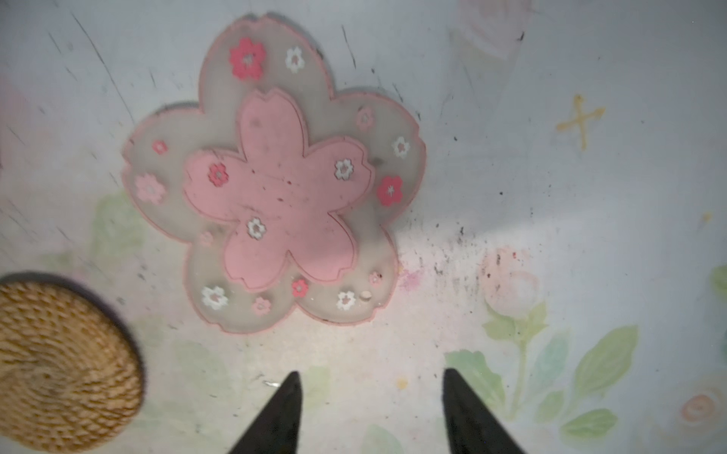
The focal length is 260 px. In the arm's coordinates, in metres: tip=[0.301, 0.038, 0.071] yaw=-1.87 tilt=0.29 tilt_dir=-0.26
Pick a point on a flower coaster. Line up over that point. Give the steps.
Flower coaster: at (273, 177)
Where the gripper would land: (367, 309)
Gap right in the picture ≈ -0.050 m
Gap up in the picture ≈ 0.071 m
Picture right, in the arm's axes = (cos(yaw), sin(yaw)) = (cos(-1.87), sin(-1.87)) = (-0.295, -0.956)
Picture up, in the arm's axes = (-sin(yaw), cos(yaw)) = (0.956, -0.295)
Move = gap right × picture right + gap up × picture up = -0.050 × (-0.295, -0.956) + 0.071 × (0.956, -0.295) = (0.083, 0.027) m
New position = tip + move = (0.301, 0.038) + (0.083, 0.027) = (0.384, 0.065) m
Distance to move = √(0.083² + 0.027²) = 0.087 m
Already lined up (within 0.02 m)? 0.087 ≥ 0.02, so no
